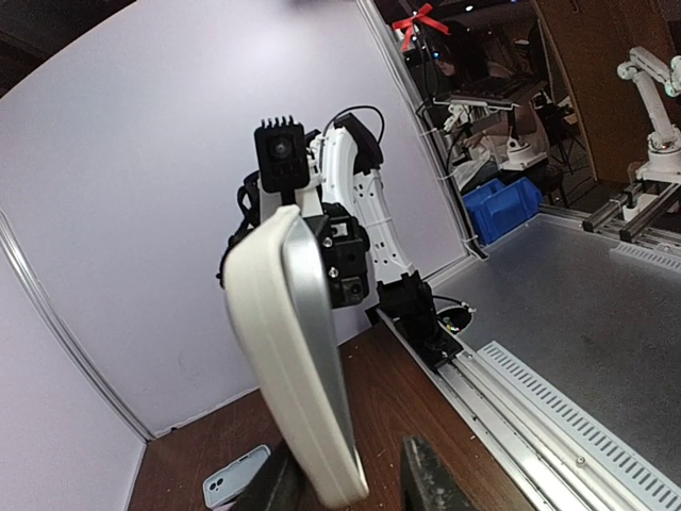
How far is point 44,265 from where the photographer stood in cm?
66.2

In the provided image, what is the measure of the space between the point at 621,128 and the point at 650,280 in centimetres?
235.3

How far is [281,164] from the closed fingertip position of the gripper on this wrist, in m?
0.201

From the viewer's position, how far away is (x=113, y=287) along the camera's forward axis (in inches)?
28.33

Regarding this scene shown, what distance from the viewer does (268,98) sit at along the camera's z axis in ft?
2.286

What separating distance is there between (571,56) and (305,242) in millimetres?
3048

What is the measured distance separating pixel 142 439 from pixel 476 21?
435.3 cm

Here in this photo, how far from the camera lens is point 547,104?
3106 mm

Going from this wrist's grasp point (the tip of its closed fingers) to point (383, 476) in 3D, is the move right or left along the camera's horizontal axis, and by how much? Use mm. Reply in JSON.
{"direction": "right", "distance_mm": 46}

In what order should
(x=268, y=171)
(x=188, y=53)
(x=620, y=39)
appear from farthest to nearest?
(x=620, y=39)
(x=188, y=53)
(x=268, y=171)

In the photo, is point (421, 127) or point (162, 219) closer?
point (162, 219)

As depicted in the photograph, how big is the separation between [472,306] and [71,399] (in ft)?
3.073

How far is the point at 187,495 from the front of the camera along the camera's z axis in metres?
0.543

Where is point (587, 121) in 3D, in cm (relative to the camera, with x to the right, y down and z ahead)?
(190.4, -115.6, 228.0)

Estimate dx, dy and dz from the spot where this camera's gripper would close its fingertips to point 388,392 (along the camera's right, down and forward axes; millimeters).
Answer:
(67, 166, 502)

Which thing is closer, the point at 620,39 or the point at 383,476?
the point at 383,476

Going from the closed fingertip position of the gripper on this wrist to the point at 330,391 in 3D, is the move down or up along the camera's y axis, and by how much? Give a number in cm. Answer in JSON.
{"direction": "up", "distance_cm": 2.6}

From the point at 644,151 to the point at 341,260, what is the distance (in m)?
2.797

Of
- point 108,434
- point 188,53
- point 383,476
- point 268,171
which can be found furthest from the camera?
point 108,434

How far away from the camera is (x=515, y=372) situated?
49.3 centimetres

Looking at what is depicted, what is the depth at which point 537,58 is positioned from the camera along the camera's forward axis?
261.8 cm

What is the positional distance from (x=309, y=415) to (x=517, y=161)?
1.437m

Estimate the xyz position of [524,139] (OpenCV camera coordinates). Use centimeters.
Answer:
(69.5, -50.4, 125.8)

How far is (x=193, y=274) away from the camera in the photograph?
757 millimetres

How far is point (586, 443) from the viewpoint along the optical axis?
32.8cm

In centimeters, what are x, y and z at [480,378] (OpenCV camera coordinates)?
(20.4, 17.5, 51.9)

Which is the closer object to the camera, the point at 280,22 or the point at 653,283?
the point at 653,283
